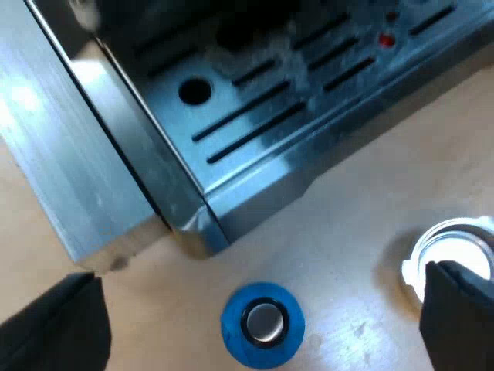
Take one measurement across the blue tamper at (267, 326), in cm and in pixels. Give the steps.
Real size ≈ 4.9 cm
Edge pixels: (221, 326), (304, 326)
Size in pixels = 304 - 221 = 83 px
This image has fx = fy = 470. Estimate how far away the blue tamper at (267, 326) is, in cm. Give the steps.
Distance from the camera = focal length * real size / size in pixels = 470 * 4.9 / 83 = 27.7 cm
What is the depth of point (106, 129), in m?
0.273
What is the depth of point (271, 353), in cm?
27.8
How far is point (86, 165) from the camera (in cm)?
26.4
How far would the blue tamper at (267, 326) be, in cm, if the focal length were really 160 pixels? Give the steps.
Distance from the camera = focal length * real size / size in pixels = 160 * 4.9 / 83 = 9.4 cm
